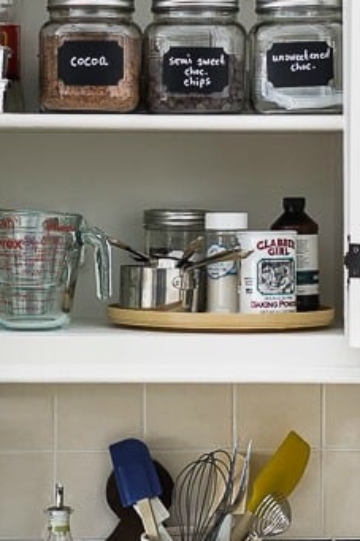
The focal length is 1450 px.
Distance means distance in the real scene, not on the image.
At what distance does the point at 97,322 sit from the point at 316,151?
15.6 inches

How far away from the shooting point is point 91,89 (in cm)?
179

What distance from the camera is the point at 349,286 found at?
1.76m

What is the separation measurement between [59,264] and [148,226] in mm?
161

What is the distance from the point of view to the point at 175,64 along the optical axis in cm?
180

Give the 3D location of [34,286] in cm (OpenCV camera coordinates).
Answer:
(-18, 2, 181)

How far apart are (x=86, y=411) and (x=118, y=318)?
220 mm

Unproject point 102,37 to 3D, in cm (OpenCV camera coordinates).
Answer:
(-10, -29, 180)

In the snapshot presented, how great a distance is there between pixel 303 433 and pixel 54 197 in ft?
1.58

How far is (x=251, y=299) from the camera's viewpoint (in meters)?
1.81

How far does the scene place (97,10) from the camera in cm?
180

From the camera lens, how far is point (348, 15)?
1.75m

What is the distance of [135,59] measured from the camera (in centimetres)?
182

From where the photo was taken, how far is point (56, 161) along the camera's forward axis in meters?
2.03

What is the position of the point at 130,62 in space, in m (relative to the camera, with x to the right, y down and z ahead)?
(-0.06, -0.26, 1.81)

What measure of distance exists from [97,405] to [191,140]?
39 cm

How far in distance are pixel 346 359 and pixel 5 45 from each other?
1.96 ft

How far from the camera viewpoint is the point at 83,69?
1.79 meters
